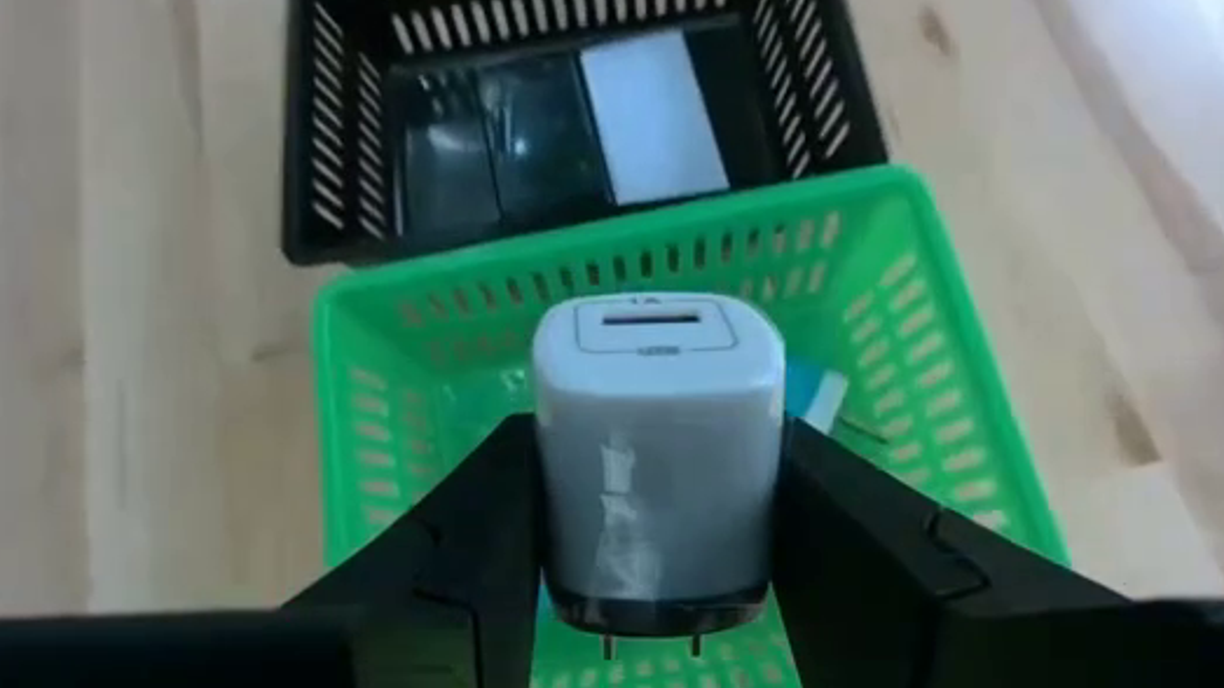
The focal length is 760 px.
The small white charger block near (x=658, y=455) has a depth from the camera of 84 mm.
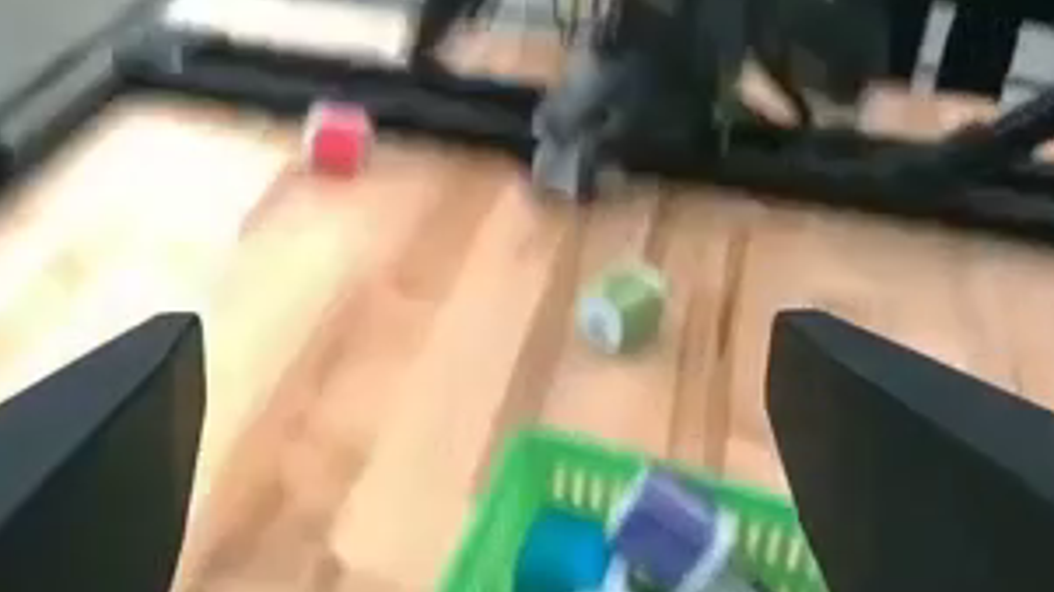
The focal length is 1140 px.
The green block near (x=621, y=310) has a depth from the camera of 538 mm.
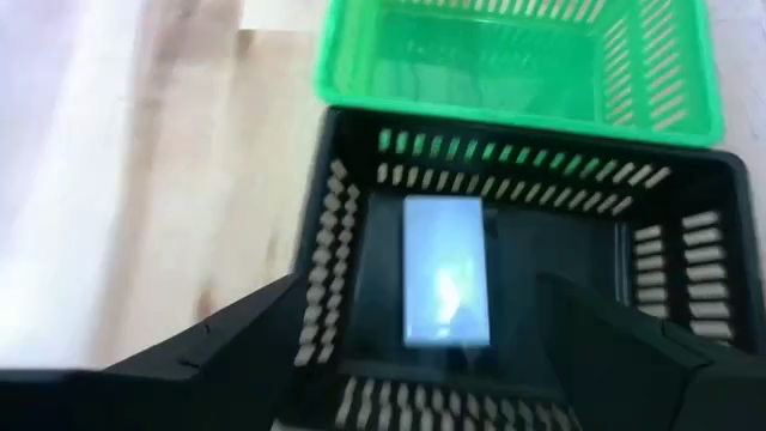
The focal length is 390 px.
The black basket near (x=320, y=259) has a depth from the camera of 140 mm.
